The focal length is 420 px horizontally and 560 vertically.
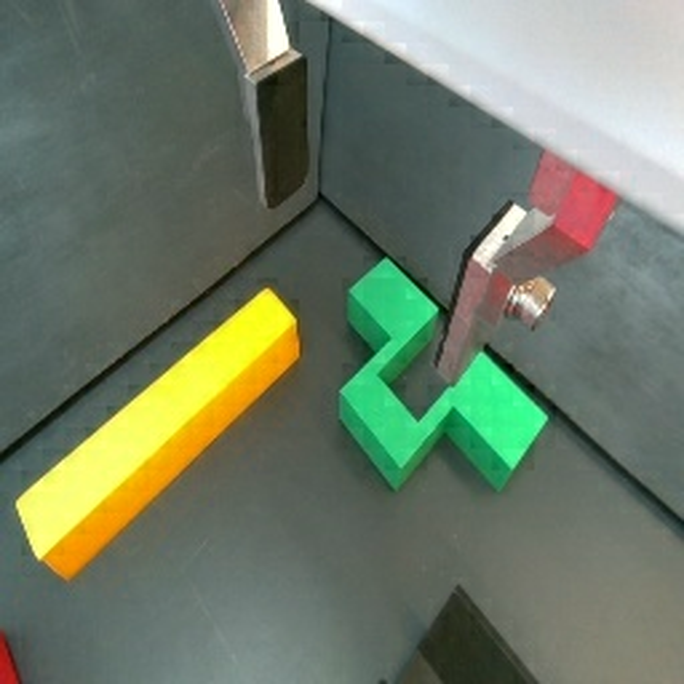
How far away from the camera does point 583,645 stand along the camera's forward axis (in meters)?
0.26

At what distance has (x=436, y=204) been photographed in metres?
0.36

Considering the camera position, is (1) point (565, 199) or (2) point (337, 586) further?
(2) point (337, 586)

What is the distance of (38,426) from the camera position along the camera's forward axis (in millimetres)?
322

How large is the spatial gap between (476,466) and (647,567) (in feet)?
0.38

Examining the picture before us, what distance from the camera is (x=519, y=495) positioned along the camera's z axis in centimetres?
29.8

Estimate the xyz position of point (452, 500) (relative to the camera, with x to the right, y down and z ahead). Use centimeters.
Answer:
(8.4, 8.3, 29.6)

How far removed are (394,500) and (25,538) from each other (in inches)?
10.00

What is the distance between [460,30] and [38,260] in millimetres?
342

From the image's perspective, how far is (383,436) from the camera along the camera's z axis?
0.29m

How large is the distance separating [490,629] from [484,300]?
172 mm

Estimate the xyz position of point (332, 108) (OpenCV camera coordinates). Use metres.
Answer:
(-0.001, -0.176, 0.412)

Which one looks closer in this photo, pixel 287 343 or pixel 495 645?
pixel 495 645

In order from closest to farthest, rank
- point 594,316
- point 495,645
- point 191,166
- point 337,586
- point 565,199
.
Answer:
point 565,199, point 495,645, point 337,586, point 594,316, point 191,166

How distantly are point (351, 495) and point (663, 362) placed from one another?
218 millimetres

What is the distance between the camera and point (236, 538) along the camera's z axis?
28.4cm

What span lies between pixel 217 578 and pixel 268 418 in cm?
9.3

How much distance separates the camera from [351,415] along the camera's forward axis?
11.99 inches

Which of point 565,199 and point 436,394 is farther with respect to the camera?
point 436,394

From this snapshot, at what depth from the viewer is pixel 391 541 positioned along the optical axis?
0.28 metres

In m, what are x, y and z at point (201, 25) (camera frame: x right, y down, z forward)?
(-0.112, -0.203, 0.351)

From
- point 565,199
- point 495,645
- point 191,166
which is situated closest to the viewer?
point 565,199

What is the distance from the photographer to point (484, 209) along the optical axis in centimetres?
33.1
